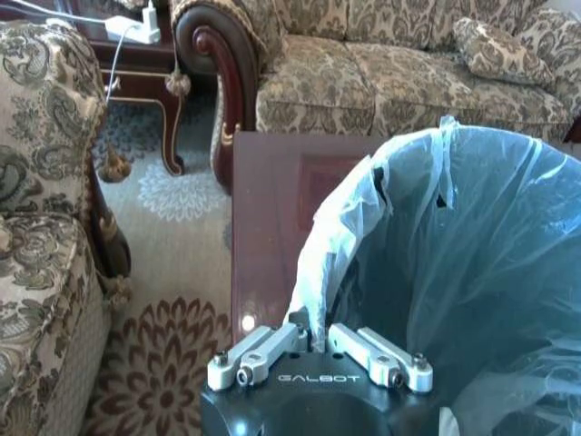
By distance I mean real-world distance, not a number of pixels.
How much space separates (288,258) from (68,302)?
0.469 metres

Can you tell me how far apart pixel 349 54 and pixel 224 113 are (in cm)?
73.3

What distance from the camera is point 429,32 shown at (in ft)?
5.780

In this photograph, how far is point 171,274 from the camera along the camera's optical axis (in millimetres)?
1157

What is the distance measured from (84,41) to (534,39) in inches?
87.99

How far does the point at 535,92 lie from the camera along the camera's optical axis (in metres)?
1.524

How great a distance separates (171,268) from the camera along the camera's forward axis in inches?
46.24

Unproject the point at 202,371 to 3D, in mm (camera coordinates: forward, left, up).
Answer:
(974, 303, -379)

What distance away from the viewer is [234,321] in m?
0.520

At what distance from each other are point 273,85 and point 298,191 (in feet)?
2.100

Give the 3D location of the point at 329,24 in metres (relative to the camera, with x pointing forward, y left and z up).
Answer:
(1.668, -0.202, 0.830)

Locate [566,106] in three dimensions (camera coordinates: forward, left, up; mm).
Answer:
(1512, -1401, 434)

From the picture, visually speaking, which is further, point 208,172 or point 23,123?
point 208,172

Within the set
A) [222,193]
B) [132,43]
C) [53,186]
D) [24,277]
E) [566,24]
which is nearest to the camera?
[24,277]

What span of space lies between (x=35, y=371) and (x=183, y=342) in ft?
1.695

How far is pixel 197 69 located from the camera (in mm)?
1182

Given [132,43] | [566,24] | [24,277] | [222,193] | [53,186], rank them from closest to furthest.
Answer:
[24,277] < [53,186] < [132,43] < [222,193] < [566,24]

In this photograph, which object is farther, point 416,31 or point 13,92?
point 416,31

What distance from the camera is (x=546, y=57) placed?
164.9 centimetres

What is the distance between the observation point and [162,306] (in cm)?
108.0

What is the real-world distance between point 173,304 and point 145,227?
344 mm

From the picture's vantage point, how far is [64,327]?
601 millimetres

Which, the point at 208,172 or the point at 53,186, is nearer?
the point at 53,186
